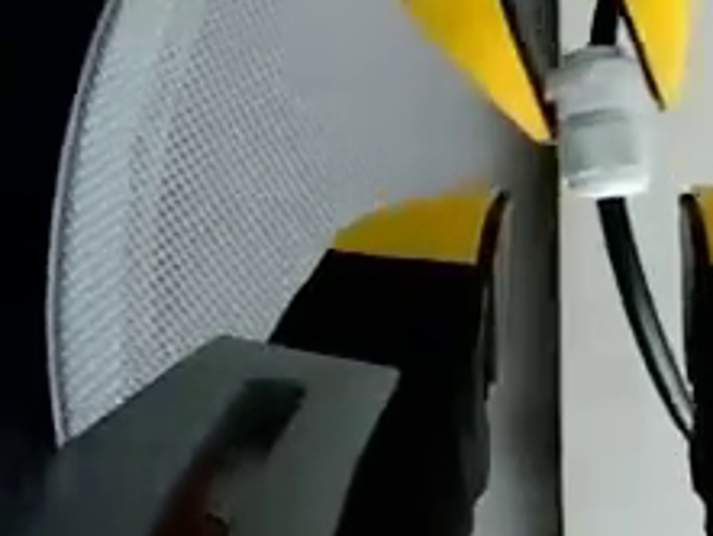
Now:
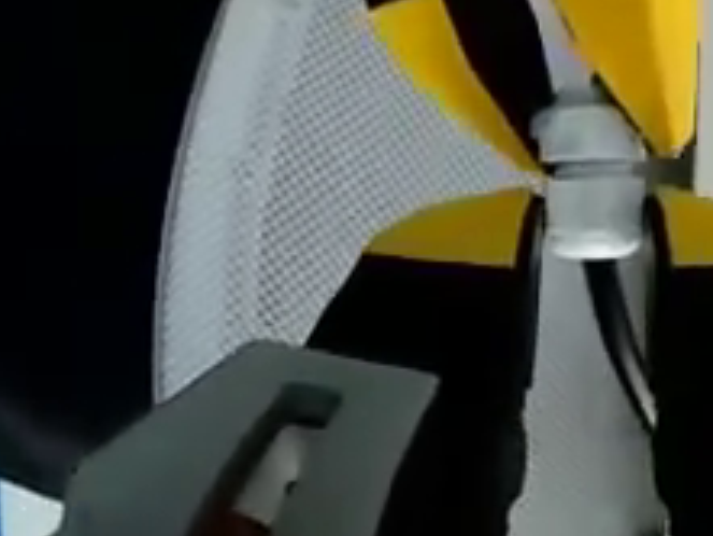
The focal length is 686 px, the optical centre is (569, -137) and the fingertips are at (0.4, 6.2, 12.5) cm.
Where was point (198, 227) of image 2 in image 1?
[94, 221]
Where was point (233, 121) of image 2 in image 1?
[130, 112]
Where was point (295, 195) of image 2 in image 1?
[189, 191]
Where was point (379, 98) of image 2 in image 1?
[269, 97]
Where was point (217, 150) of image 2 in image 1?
[113, 140]
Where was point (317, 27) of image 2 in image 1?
[213, 19]
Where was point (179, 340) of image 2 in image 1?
[81, 335]
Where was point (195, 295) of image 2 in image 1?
[94, 291]
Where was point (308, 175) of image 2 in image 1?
[201, 172]
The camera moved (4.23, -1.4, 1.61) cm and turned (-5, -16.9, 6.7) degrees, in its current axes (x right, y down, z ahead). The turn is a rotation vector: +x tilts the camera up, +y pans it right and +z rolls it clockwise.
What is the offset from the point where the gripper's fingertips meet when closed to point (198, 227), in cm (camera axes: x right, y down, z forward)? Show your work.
Same point in image 1: (94, 221)
Lens distortion: too large to triangulate
Depth ≈ 18.3 cm
Right of the camera ≈ -12.5 cm
Down from the camera ≈ 12.3 cm
Offset = (right, down, depth) − fingertips = (-12.5, 12.3, 18.3) − (0.4, 6.2, 12.5) = (-12.9, 6.1, 5.8) cm
Would closing now pinch that exact spot? no
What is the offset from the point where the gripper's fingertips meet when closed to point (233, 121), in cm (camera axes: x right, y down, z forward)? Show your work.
Same point in image 1: (130, 112)
Lens distortion: too large to triangulate
Depth ≈ 21.4 cm
Right of the camera ≈ -12.1 cm
Down from the camera ≈ 9.3 cm
Offset = (right, down, depth) − fingertips = (-12.1, 9.3, 21.4) − (0.4, 6.2, 12.5) = (-12.5, 3.1, 8.9) cm
Would closing now pinch that exact spot? no
